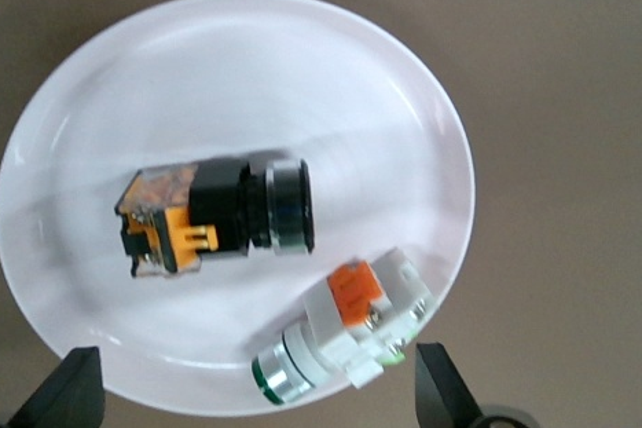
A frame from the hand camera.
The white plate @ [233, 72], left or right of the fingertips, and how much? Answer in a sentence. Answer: To line the gripper up with the white plate @ [233, 72], it needs to move 1.1 cm to the left.
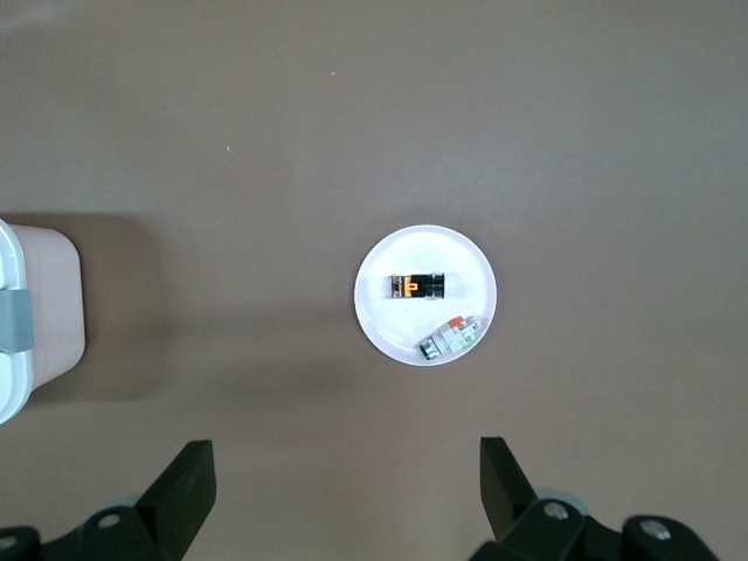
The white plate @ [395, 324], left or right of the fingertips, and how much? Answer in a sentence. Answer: To line the gripper up with the white plate @ [395, 324], it needs to move 4.0 cm to the right.
